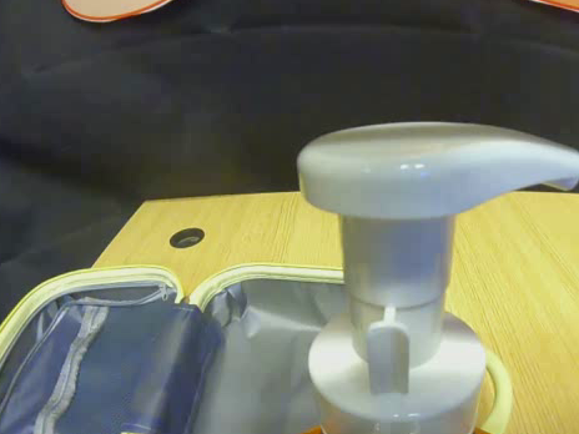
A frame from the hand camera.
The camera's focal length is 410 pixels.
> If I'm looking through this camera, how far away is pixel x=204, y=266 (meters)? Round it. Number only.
0.56
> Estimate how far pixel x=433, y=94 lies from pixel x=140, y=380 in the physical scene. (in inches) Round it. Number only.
21
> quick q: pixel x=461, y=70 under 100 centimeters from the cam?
yes
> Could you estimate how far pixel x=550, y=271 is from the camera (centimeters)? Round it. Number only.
45
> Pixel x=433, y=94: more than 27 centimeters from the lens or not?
yes
